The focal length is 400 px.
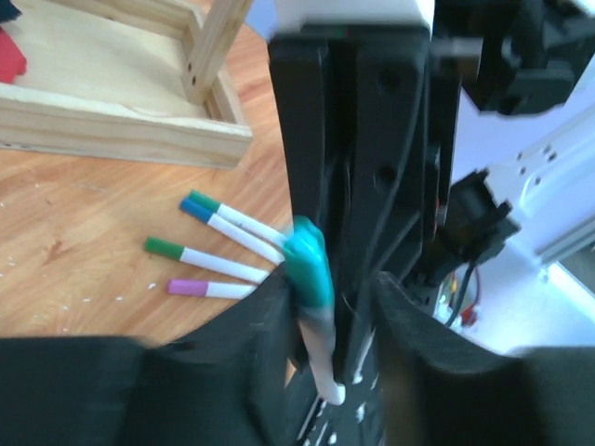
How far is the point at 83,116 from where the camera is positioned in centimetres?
33.8

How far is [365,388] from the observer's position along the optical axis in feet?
1.22

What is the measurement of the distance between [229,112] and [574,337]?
2.150 ft

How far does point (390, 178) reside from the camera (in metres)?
0.14

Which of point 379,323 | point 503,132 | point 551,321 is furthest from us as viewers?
point 503,132

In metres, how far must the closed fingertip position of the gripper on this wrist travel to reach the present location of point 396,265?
0.05

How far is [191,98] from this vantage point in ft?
1.58

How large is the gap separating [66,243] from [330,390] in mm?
253

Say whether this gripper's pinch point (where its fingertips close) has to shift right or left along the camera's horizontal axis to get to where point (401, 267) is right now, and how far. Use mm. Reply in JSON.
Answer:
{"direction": "right", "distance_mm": 34}

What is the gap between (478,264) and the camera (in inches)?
17.53

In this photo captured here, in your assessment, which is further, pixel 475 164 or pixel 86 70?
pixel 475 164

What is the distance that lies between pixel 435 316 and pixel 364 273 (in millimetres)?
374

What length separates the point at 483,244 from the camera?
42.2cm

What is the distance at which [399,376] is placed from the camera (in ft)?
0.26

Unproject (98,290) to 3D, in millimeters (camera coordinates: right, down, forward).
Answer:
(-146, 50, 309)

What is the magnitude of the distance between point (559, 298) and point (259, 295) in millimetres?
770

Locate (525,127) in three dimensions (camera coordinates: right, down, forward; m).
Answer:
(0.390, -0.163, 0.649)

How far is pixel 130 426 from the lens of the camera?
38 mm

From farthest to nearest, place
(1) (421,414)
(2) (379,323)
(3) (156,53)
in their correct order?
(3) (156,53) > (2) (379,323) > (1) (421,414)

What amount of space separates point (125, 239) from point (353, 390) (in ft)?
0.79

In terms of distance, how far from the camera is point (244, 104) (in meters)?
0.55

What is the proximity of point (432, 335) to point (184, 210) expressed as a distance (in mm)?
338

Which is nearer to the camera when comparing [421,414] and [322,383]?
[421,414]

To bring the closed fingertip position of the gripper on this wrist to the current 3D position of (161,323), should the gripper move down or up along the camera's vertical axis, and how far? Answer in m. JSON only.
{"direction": "down", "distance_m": 0.057}

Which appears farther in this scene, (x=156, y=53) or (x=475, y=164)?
(x=475, y=164)

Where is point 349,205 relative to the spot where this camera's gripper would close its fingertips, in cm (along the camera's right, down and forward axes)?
(0.5, -2.6, 0.1)

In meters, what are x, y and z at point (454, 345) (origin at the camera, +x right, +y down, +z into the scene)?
(0.031, 0.024, 0.076)
